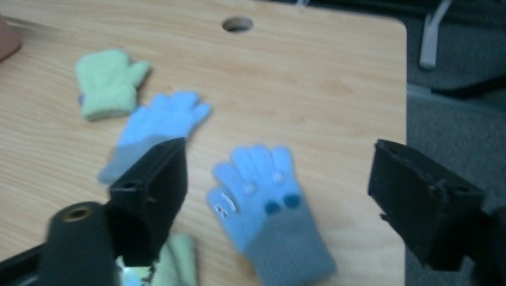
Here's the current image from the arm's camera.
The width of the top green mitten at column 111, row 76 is 0.073 meters.
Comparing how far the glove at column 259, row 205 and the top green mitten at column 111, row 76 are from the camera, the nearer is the glove.
